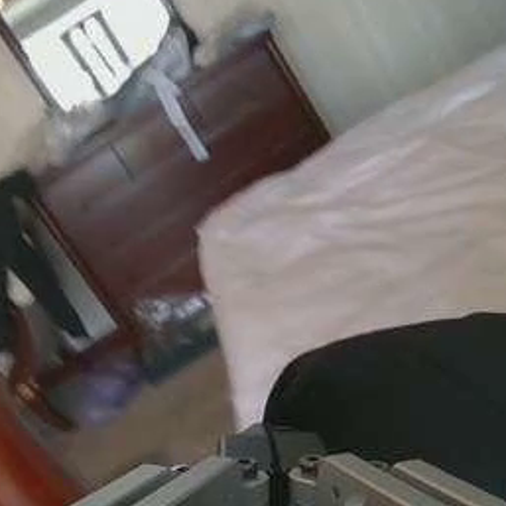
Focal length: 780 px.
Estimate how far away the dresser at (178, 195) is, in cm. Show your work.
Physical size ≈ 115.8 cm
Opposite edges: (75, 265), (312, 106)
Size in the image = √((312 − 75)² + (265 − 106)²) = 285 px
Depth = focal length × physical size ÷ size in the image = 780 × 115.8 ÷ 285 = 316.9 cm
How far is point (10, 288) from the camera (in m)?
2.85
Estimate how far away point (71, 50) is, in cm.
340.6
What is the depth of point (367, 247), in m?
1.00
